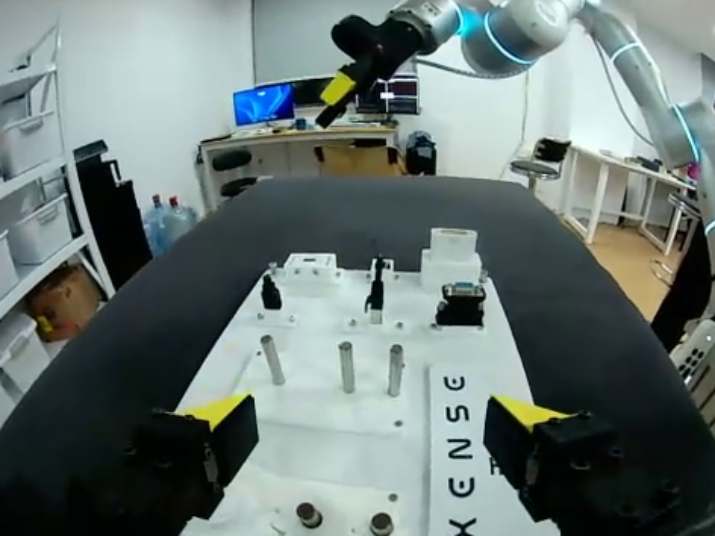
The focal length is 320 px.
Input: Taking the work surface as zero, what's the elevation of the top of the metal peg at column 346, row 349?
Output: 0.049m
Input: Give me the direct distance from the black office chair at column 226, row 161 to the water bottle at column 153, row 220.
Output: 0.680m
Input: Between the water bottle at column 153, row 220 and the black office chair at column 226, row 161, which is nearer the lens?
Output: the water bottle
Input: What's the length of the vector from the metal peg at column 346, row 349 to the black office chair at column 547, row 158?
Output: 2.230m
